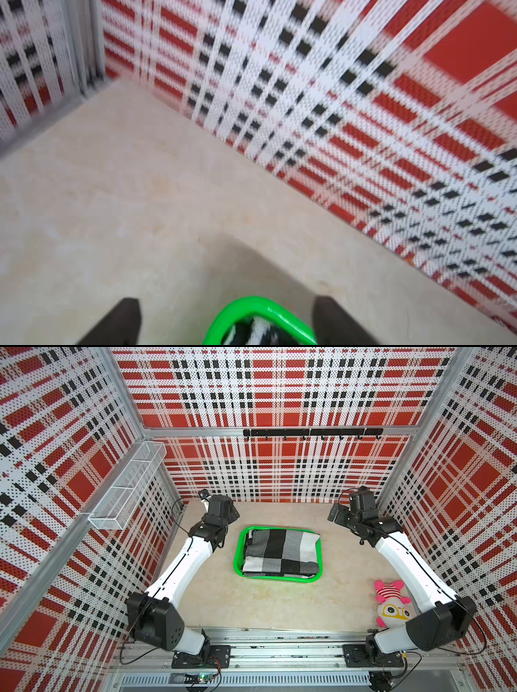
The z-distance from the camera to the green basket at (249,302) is 11.1 inches.
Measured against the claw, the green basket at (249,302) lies right.
